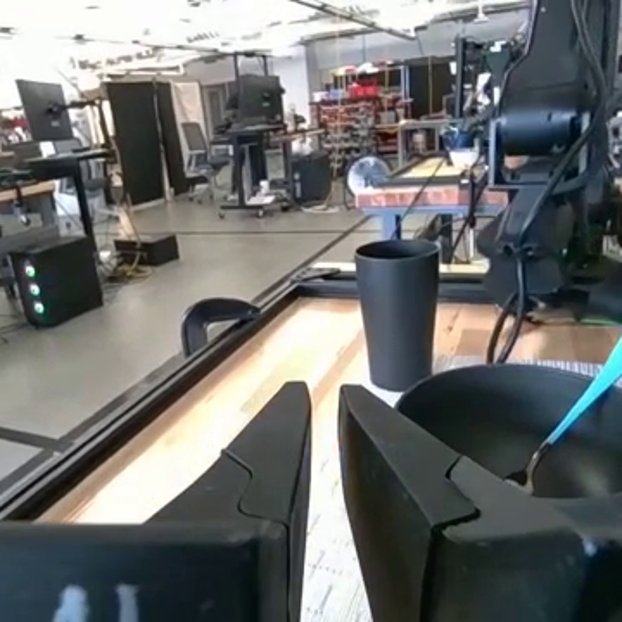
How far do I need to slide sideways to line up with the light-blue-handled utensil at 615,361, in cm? Estimate: 19.7 centimetres to the right.
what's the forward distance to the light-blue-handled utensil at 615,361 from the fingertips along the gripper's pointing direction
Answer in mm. 218 millimetres forward.
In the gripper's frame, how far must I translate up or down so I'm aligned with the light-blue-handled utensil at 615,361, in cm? Shift 8.9 centimetres down.
